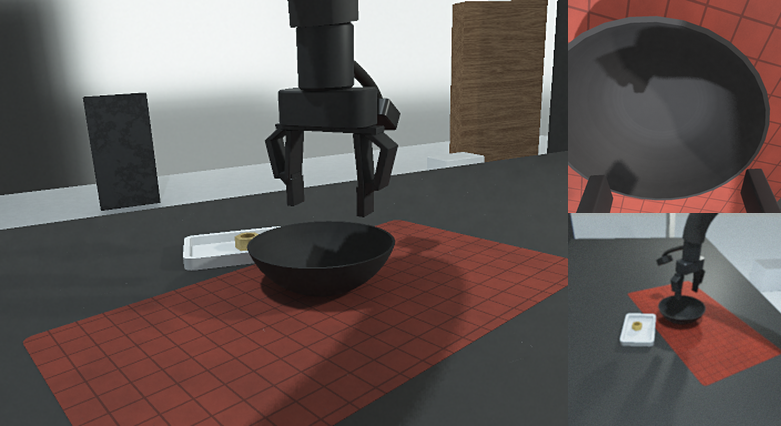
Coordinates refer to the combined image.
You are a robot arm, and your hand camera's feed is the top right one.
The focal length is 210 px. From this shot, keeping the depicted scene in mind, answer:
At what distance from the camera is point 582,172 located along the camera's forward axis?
0.182 meters

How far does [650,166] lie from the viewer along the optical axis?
0.213m

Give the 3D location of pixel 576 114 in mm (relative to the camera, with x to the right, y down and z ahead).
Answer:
(-82, 7, 174)

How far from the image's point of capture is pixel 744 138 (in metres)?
0.175

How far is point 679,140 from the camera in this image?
0.216 meters

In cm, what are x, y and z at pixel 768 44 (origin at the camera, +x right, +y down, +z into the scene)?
(7.7, -5.1, 16.8)

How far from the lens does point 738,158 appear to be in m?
0.180

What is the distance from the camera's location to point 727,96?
0.175 meters

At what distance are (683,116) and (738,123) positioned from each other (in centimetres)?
5.4

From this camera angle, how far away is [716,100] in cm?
18.6

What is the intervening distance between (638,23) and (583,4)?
0.068 m

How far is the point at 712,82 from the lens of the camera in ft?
0.578

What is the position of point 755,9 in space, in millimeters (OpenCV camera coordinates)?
(61, -72, 155)

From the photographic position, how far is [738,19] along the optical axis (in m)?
0.159

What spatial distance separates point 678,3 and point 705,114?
0.100 meters
